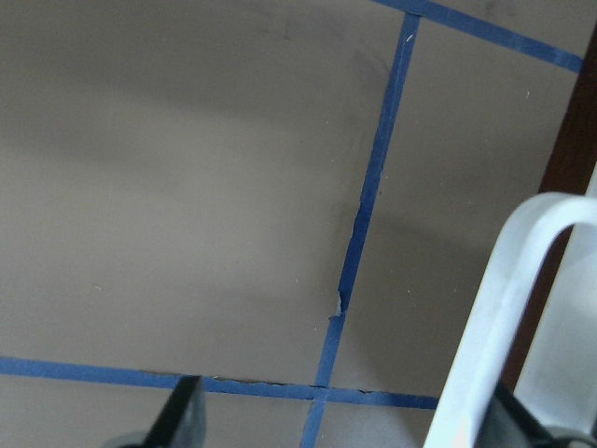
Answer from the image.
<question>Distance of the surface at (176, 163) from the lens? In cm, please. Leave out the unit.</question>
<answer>23.8</answer>
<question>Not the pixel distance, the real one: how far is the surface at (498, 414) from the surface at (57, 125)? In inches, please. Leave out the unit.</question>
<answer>9.1</answer>
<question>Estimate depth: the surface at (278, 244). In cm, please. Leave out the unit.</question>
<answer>26.0</answer>
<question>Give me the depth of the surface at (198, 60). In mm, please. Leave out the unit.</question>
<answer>230</answer>
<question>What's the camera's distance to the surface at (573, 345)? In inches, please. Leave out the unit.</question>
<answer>7.1</answer>
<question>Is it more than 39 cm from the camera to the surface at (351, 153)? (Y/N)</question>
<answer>N</answer>
